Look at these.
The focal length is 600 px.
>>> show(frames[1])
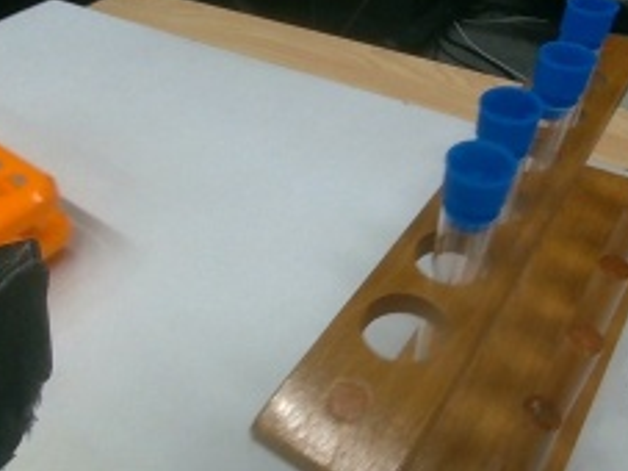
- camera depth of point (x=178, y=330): 27 centimeters
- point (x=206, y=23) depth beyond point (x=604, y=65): 31 centimeters
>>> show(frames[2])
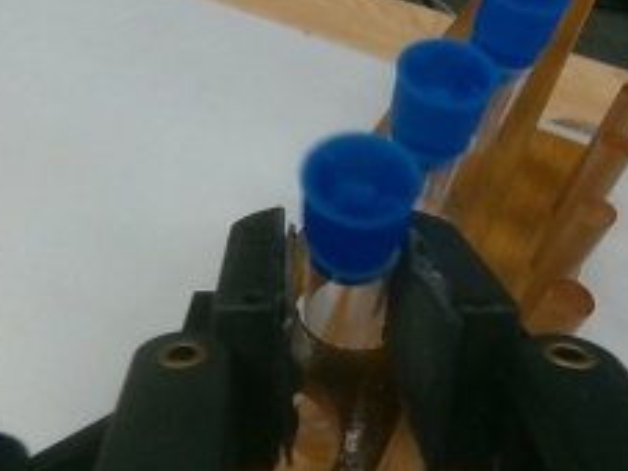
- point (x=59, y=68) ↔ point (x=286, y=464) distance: 28 centimeters
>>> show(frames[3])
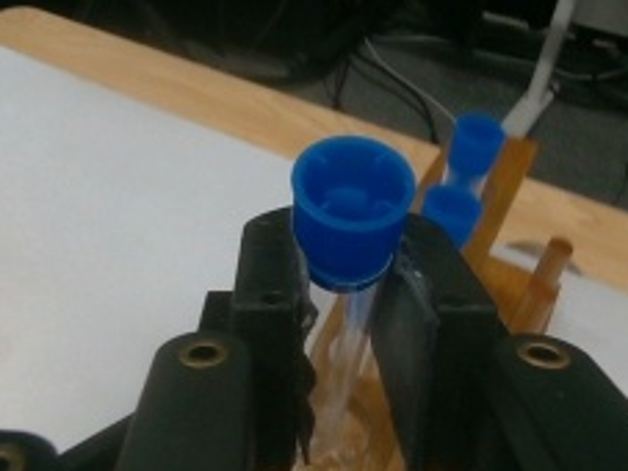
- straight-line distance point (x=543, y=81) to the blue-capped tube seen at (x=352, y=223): 168 centimeters
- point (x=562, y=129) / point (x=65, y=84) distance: 146 centimeters
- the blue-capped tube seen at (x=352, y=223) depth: 7 centimeters
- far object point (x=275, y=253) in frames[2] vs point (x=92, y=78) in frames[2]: point (x=92, y=78) in frames[2]
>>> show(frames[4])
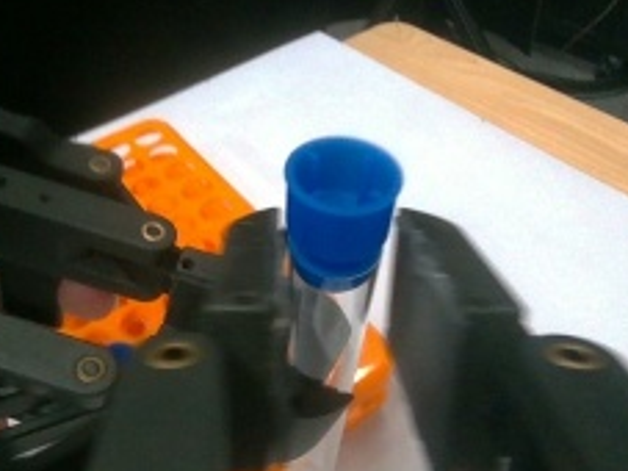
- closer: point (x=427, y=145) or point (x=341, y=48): point (x=427, y=145)
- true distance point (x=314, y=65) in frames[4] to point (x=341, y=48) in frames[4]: 4 centimeters
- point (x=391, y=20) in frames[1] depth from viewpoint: 164 centimeters
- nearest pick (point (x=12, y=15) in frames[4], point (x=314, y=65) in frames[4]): point (x=314, y=65) in frames[4]
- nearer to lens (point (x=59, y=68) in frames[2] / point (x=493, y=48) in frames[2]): point (x=493, y=48) in frames[2]
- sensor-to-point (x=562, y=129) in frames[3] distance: 162 centimeters
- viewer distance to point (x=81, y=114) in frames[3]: 42 centimeters
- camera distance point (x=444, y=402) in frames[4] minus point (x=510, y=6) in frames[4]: -138 centimeters
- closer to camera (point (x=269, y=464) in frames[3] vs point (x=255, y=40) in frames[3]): point (x=269, y=464) in frames[3]
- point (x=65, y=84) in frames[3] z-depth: 44 centimeters
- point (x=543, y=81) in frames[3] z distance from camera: 159 centimeters
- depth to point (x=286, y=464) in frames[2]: 8 centimeters
